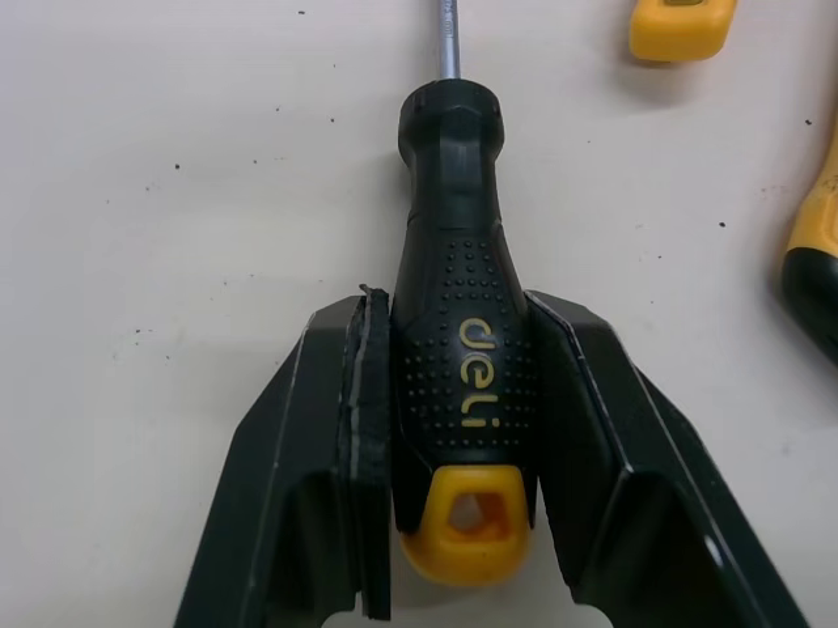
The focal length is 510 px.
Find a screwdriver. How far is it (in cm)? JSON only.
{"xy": [464, 365], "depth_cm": 7.5}
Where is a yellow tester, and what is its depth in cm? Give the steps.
Position in the image: (671, 29)
Edges: (630, 30), (727, 30)
Size in pixels = 727 - 630 = 97 px
True size: about 2.0 cm
Depth = focal length * true size / size in pixels = 510 * 2.0 / 97 = 10.5 cm
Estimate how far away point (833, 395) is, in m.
0.098
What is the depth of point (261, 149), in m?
0.118
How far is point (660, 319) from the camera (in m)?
0.106
